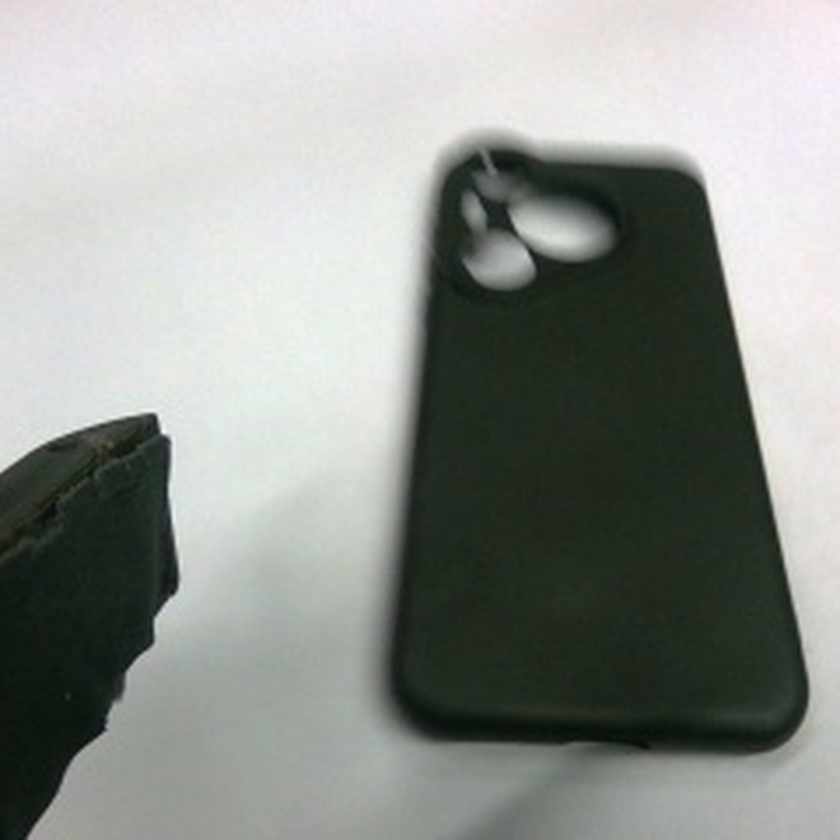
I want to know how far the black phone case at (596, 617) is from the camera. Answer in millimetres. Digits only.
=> 144
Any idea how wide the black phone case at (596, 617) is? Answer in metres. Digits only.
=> 0.074
